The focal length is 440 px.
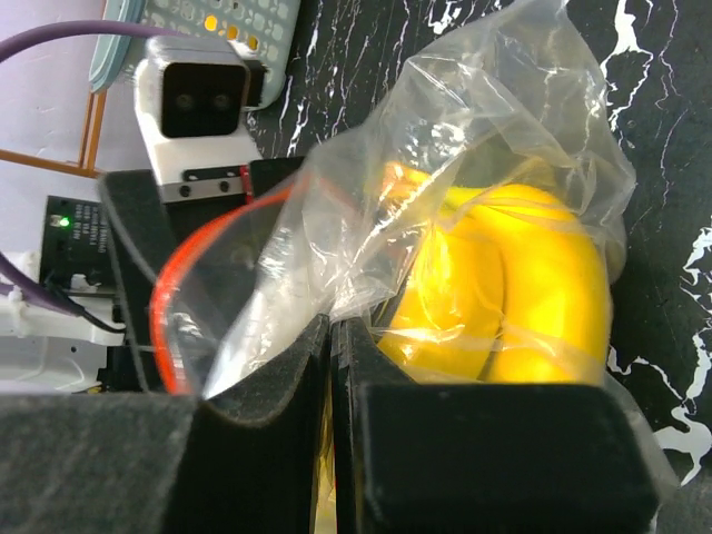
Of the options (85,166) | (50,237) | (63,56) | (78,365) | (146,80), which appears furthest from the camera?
(63,56)

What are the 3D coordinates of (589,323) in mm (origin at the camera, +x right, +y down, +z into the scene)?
(84, 19, 157)

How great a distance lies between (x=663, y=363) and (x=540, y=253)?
76 mm

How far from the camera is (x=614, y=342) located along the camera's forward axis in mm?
199

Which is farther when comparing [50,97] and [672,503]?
[50,97]

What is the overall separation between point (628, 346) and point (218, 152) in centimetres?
22.0

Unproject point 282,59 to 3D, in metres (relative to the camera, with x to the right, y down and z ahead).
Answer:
(-0.082, -0.231, 0.475)

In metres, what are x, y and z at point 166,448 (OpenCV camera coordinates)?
(-0.015, 0.014, 0.033)

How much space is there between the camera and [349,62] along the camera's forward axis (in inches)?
15.66

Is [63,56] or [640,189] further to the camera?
[63,56]

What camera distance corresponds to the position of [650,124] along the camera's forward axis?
0.198 m

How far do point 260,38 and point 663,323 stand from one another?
1.448 ft

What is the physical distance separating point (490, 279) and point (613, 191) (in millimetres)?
87

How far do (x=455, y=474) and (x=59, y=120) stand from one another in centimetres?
83.0

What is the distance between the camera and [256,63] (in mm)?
220

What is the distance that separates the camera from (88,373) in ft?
1.466

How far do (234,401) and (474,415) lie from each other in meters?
0.053

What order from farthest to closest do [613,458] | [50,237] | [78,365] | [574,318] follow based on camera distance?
[78,365] > [50,237] > [574,318] > [613,458]

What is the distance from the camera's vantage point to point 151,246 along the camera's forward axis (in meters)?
0.181

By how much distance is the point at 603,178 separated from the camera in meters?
0.206

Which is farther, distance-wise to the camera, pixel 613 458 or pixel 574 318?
pixel 574 318

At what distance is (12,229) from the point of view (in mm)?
672

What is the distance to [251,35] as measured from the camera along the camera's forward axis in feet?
1.462
